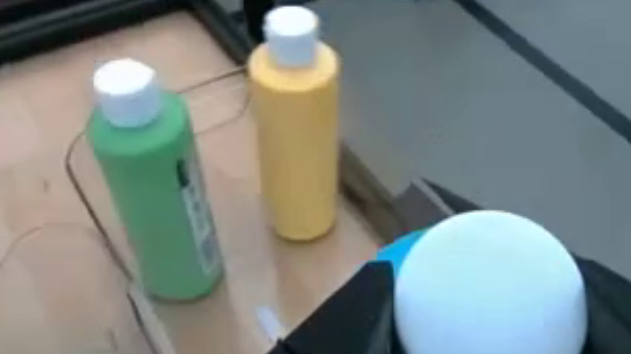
Out of the spot at pixel column 165, row 313 and the spot at pixel column 534, row 30, which one is the farther away? Answer in JSON.
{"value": "spot at pixel column 534, row 30"}
Could you tell me how far apart the spot at pixel column 571, row 44 and the spot at pixel column 125, row 307 really are, in centimetres? Answer in JSON.
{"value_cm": 189.8}
How long would a straight line from the spot at pixel column 165, row 313 to the spot at pixel column 115, row 292 be, in centimetres? Answer in JSON.
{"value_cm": 3.7}
